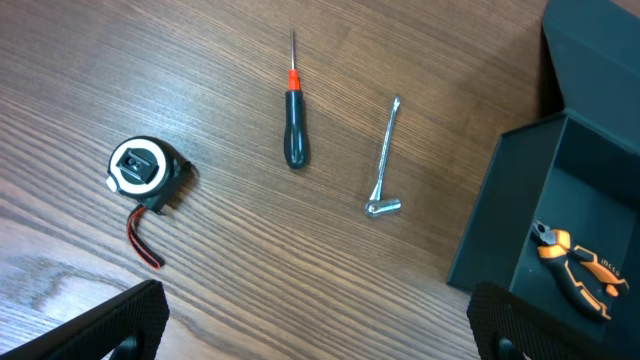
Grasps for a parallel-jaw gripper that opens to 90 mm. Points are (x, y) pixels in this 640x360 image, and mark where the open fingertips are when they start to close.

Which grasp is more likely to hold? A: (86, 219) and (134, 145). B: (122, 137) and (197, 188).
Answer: B

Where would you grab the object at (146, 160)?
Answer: [[132, 211], [174, 133]]

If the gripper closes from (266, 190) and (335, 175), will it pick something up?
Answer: No

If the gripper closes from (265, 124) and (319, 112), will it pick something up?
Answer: Yes

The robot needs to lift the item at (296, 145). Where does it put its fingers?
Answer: [[274, 118], [312, 117]]

